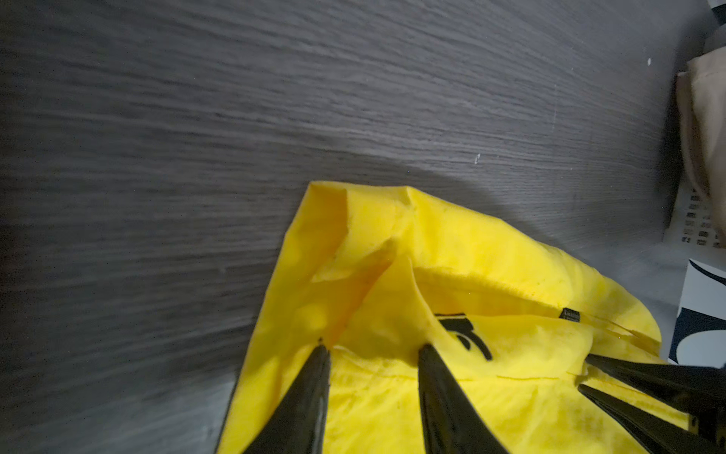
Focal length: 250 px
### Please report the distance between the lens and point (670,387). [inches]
Roughly 7.5 in from the viewpoint.

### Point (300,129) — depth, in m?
Estimated at 0.092 m.

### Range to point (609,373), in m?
It's 0.215 m away.

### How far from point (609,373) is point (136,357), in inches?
It's about 12.6 in.

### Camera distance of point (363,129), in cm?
Somewhere near 10.4 cm.

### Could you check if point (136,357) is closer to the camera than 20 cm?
yes

